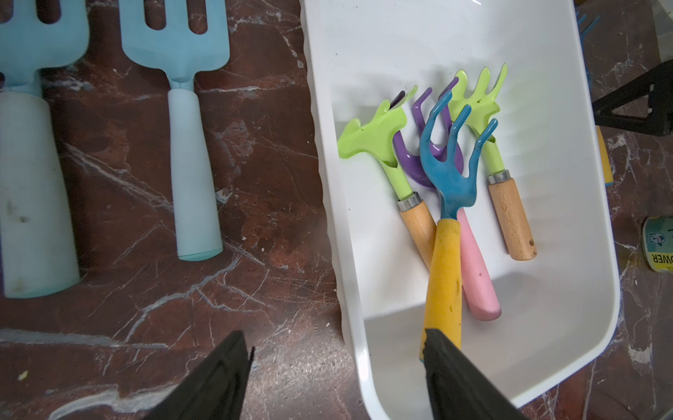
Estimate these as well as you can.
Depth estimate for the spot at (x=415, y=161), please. The camera sees the spot at (x=415, y=161) at a depth of 0.22 m.
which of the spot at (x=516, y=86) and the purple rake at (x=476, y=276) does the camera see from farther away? Of the pair the spot at (x=516, y=86) and the purple rake at (x=476, y=276), the one farther out is the spot at (x=516, y=86).
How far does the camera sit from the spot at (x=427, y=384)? The depth of the spot at (x=427, y=384) is 0.09 m.
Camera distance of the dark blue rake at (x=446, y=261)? Relative to the camera, the dark blue rake at (x=446, y=261) sits at a depth of 0.18 m.
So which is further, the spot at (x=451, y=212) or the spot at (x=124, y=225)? Of the spot at (x=451, y=212) and the spot at (x=124, y=225), the one with the larger depth is the spot at (x=451, y=212).
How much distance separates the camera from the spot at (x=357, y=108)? The scene depth at the spot at (x=357, y=108) is 0.21 m.
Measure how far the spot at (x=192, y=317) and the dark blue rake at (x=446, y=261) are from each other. The distance from the spot at (x=192, y=317) to the dark blue rake at (x=446, y=261) is 0.18 m.
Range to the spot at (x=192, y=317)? The scene depth at the spot at (x=192, y=317) is 0.16 m.
